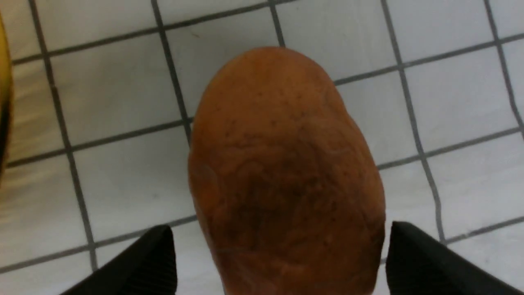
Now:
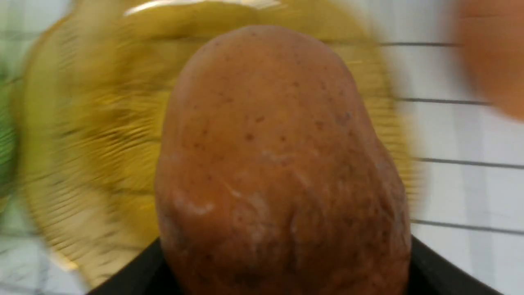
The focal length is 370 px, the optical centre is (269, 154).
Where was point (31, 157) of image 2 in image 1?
out of view
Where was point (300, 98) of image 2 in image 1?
moved
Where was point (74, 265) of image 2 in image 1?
out of view
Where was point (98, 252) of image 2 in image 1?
out of view
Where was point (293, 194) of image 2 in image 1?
moved
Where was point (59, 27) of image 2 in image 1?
out of view
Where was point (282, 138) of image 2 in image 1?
moved
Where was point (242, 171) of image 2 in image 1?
moved
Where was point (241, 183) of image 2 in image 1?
moved
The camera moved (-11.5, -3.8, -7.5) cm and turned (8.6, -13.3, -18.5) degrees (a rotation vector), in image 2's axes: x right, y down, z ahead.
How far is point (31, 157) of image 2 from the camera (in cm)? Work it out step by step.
Match in image 1: out of view, so can't triangulate
Depth by eye: about 24.6 cm
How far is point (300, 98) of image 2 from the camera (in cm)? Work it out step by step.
Match in image 1: it moved, so can't triangulate
Depth by eye: about 7.3 cm
